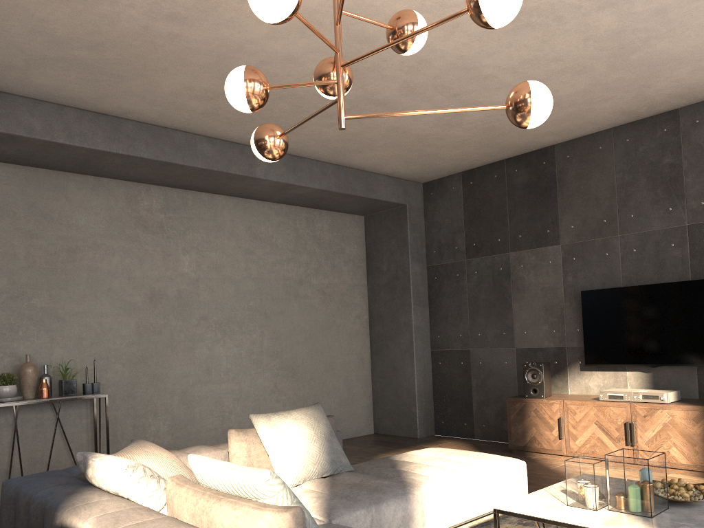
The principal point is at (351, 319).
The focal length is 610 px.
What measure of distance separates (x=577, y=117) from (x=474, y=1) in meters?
3.78

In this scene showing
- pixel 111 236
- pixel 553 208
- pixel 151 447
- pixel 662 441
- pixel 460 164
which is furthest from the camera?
pixel 460 164

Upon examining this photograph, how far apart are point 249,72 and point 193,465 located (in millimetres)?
1591

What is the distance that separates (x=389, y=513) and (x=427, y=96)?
322 centimetres

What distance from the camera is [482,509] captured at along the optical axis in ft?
12.0

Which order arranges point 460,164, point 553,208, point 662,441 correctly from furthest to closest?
point 460,164
point 553,208
point 662,441

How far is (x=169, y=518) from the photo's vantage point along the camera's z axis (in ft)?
6.76

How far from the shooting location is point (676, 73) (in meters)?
4.53

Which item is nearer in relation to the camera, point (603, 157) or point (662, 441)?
point (662, 441)

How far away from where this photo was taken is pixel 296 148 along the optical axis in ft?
19.3

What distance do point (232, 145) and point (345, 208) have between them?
1.97 meters

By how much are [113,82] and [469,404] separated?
479cm

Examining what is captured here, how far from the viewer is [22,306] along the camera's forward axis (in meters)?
5.01

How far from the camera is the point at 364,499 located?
10.2 feet

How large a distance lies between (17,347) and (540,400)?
15.0 ft

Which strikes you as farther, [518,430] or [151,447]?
[518,430]

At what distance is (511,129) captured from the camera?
5611 millimetres

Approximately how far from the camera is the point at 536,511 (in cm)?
289

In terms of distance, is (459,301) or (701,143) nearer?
(701,143)

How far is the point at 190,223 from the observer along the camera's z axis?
6.08m

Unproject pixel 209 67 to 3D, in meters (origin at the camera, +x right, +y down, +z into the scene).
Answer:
(-0.96, -1.70, 4.10)

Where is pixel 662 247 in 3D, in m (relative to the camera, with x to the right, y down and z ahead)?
(2.74, -0.64, 5.35)

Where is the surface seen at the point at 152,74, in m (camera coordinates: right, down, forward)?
(-1.37, -1.68, 4.17)
